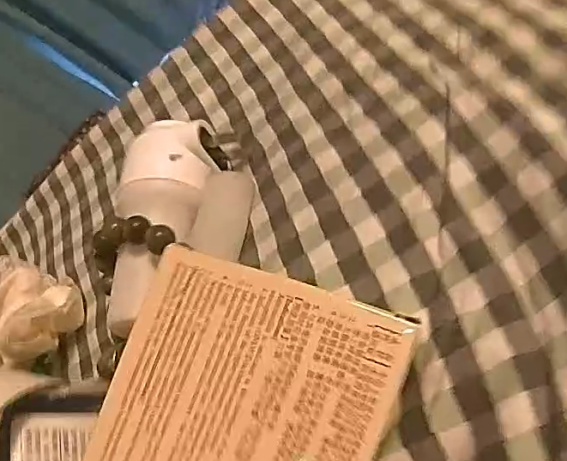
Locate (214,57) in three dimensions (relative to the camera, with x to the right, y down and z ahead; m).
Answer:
(-0.033, -0.092, 0.266)

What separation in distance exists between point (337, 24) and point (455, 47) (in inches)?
2.51

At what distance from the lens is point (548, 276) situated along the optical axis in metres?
0.120

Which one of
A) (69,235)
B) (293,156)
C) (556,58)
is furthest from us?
(69,235)

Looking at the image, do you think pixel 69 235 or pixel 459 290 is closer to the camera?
pixel 459 290

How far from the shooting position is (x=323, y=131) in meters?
0.197

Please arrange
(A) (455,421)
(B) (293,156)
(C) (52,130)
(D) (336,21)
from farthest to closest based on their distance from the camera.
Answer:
(C) (52,130)
(D) (336,21)
(B) (293,156)
(A) (455,421)

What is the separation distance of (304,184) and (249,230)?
27 mm

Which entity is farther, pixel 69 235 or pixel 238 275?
pixel 69 235

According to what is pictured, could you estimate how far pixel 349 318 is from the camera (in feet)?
0.381

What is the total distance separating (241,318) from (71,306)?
150 millimetres

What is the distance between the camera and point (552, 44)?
0.155 m

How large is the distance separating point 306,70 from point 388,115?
5.5 centimetres

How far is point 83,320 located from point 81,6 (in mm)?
1759

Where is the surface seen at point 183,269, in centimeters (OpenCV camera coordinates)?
(-2.5, 1.0, 13.4)

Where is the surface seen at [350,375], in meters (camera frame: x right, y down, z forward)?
(0.015, 0.031, 0.110)

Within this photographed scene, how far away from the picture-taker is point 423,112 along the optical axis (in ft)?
0.569

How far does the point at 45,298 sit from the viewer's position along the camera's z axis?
0.238m

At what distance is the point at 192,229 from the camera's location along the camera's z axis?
20.1 cm

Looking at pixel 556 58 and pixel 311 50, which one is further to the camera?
pixel 311 50

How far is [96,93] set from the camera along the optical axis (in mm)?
1813

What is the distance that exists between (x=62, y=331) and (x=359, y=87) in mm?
177

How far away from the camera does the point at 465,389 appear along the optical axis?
11.8 centimetres
